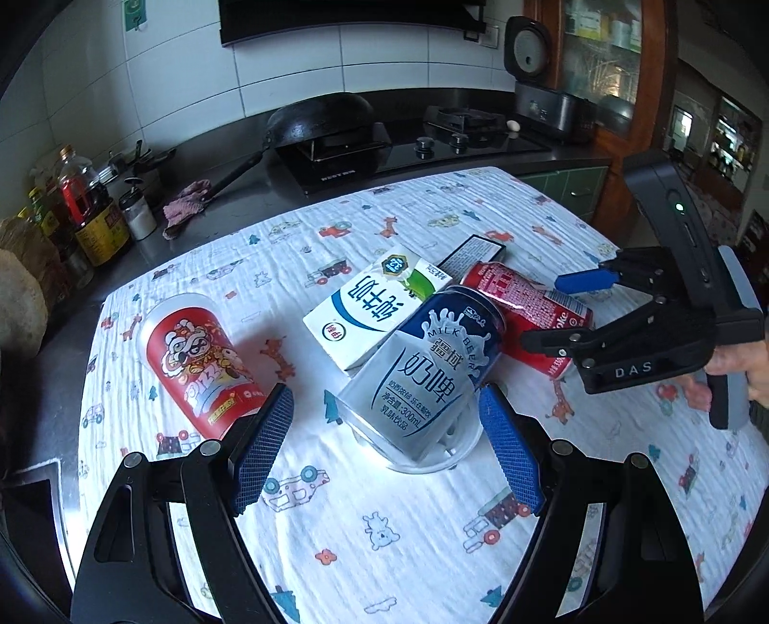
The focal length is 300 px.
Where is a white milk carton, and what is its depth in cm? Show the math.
Location: (353, 321)
Endpoints: (324, 348), (426, 261)
Apparent size = sqrt((426 - 324)^2 + (348 - 261)^2) = 134 px
Real size ≈ 10.5 cm
Depth = focal length * real size / apparent size = 300 * 10.5 / 134 = 23.5 cm
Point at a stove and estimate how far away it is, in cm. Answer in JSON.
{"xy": [324, 163], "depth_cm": 59.7}
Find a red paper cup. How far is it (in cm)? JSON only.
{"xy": [185, 345], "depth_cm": 17.8}
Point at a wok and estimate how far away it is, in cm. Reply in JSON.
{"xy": [332, 113], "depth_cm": 56.3}
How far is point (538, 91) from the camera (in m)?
0.73
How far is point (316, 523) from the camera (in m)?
0.16
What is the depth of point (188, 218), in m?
0.49
